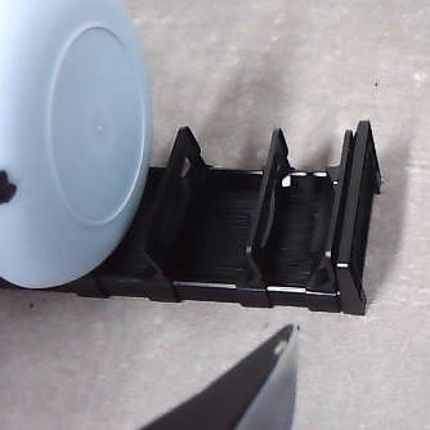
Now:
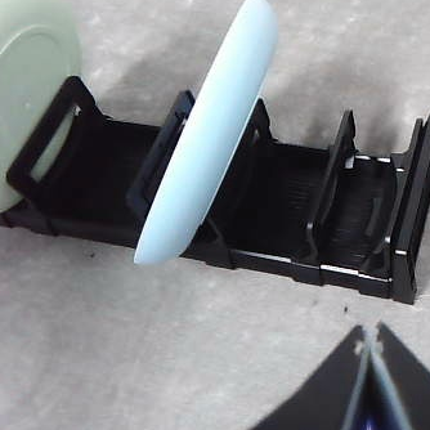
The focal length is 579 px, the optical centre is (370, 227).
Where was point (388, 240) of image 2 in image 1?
[328, 254]
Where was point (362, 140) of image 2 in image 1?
[298, 158]
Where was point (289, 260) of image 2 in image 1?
[234, 286]
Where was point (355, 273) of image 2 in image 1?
[303, 291]
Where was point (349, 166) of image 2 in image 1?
[286, 184]
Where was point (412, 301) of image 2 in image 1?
[363, 312]
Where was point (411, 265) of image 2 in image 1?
[356, 276]
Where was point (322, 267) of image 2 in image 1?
[269, 288]
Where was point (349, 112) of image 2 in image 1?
[278, 130]
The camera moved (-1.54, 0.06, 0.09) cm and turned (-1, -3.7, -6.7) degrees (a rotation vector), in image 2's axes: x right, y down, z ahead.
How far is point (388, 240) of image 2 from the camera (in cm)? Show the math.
Match in image 1: (328, 254)
Lens distortion: small
Corrected for the turn = (328, 254) rotated by (1, 3.7, 6.7) degrees = (363, 241)
Parallax in x = 363 - 388 = -25 px
Pixels from centre = 363 - 370 = -7 px
Depth = (focal length × move right - pixels from centre × move ahead) / parallax = (579 × (-1.54) - (-7) × 0.09) / (-25) = (-891.66 - (-0.63)) / (-25) = -891.03 / (-25) = 35.6 cm
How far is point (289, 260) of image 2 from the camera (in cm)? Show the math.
Match in image 1: (234, 286)
Lens distortion: small
Corrected for the turn = (234, 286) rotated by (1, 3.7, 6.7) degrees = (268, 261)
Parallax in x = 268 - 289 = -21 px
Pixels from centre = 268 - 370 = -102 px
Depth = (focal length × move right - pixels from centre × move ahead) / parallax = (579 × (-1.54) - (-102) × 0.09) / (-21) = (-891.66 - (-9.18)) / (-21) = -882.48 / (-21) = 42.0 cm
